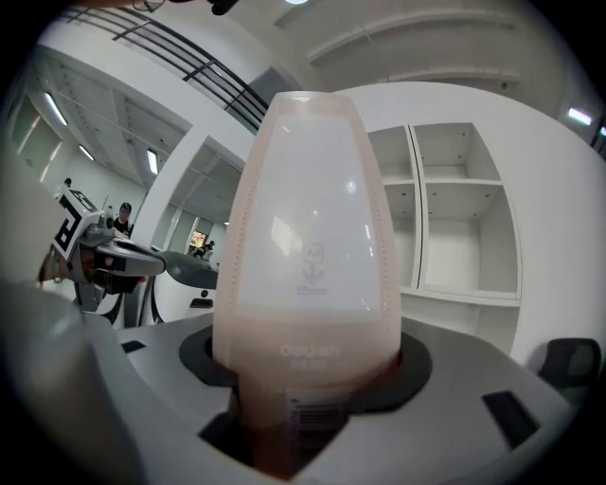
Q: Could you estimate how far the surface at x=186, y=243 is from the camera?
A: ~419.5 centimeters
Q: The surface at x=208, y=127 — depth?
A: ~110.4 centimeters
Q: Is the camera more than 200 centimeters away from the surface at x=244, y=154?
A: no
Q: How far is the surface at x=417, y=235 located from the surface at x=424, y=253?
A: ~4.9 centimeters
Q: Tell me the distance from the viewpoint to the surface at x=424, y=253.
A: ~28.0 centimeters
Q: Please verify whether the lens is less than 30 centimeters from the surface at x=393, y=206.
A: no
